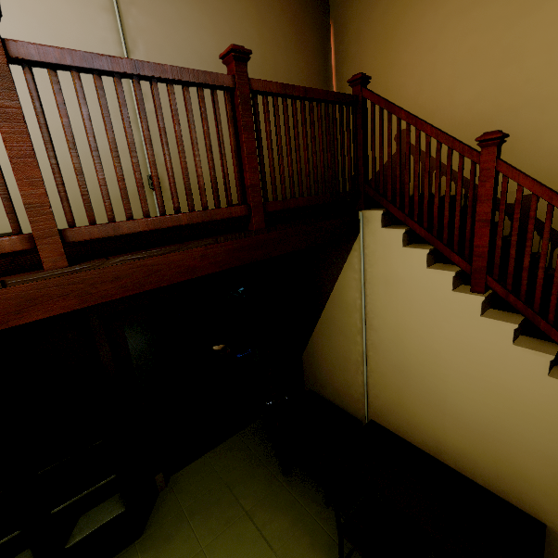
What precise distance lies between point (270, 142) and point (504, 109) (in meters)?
2.50

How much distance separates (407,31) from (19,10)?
367 cm

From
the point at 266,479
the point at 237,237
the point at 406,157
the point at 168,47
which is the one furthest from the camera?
the point at 266,479

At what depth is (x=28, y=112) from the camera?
2.27 m

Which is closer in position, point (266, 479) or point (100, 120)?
point (100, 120)

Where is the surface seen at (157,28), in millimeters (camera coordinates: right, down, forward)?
(-1141, -2351, 2724)

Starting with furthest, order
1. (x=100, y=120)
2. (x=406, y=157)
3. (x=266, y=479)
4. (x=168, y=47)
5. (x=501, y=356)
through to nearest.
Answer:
(x=266, y=479) → (x=168, y=47) → (x=100, y=120) → (x=406, y=157) → (x=501, y=356)

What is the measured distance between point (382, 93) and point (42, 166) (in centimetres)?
377

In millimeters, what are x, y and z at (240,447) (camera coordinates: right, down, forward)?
(-518, 2263, 4026)

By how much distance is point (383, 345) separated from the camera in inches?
112

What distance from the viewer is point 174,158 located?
3012 mm

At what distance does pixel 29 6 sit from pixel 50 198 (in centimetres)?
141

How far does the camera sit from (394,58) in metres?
3.50

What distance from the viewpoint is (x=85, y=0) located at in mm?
2372

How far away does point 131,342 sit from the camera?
7.42 m

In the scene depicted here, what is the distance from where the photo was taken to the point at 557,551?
2134 millimetres

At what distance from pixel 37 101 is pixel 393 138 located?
145 inches

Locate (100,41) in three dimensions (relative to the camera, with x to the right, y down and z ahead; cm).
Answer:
(-152, -203, 248)

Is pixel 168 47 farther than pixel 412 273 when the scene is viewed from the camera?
Yes

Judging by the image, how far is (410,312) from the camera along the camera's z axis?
2534 millimetres

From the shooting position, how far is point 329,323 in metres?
3.34

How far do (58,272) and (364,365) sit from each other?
2713 millimetres

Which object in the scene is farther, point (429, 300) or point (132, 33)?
point (132, 33)
